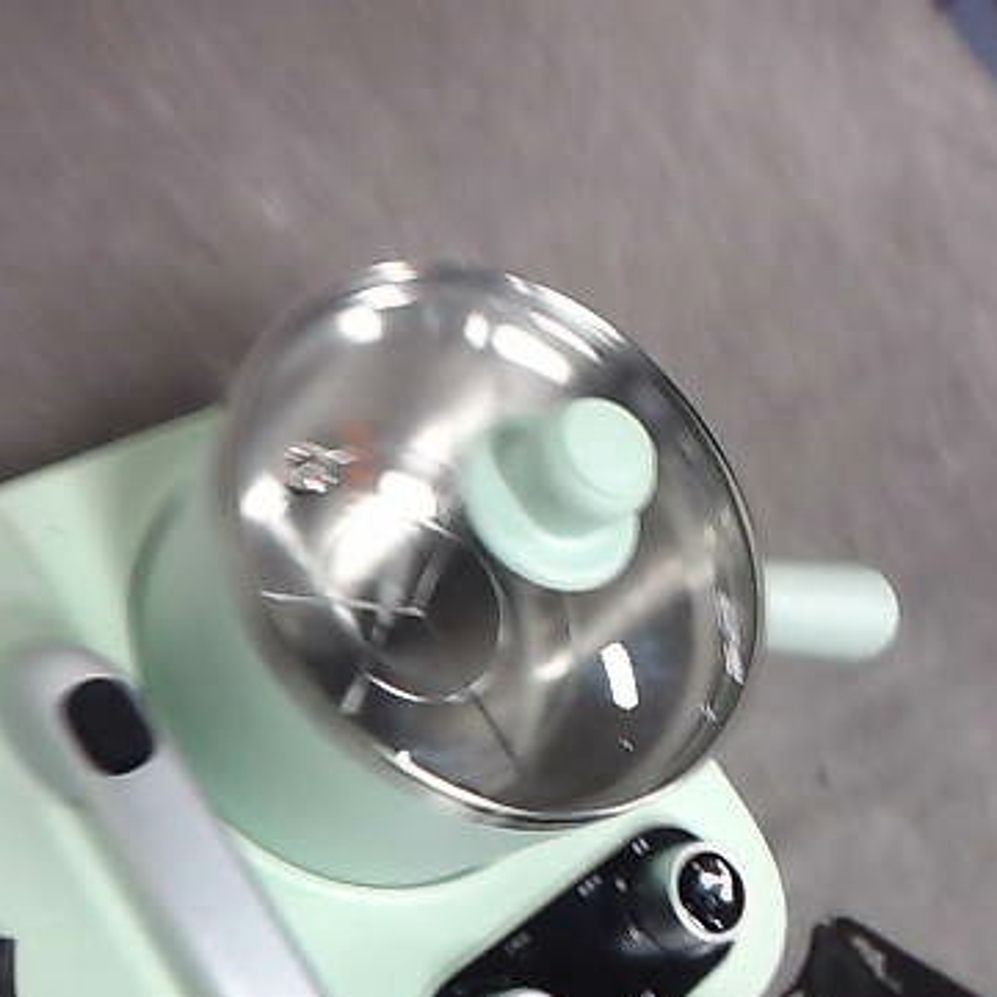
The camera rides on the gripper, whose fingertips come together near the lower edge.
L/R offset to the lid from the tips in mm?
Answer: right: 17 millimeters
Forward distance along the tool axis, fingertips to the lid?
A. 331 millimeters
B. 186 millimeters
Answer: B
